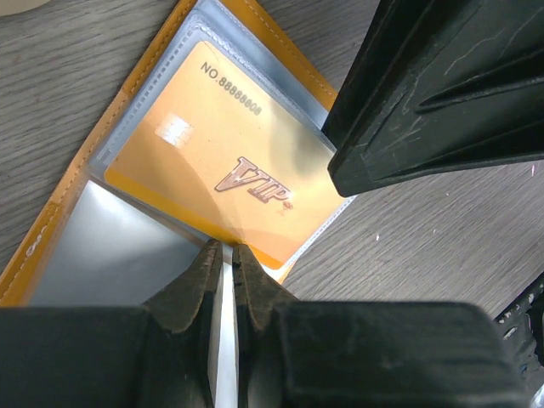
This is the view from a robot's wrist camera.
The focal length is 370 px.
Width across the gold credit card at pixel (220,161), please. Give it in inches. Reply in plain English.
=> The true width of the gold credit card at pixel (220,161) is 2.2 inches.
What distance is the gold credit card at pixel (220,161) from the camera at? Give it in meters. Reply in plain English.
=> From the lens, the gold credit card at pixel (220,161) is about 0.135 meters away.
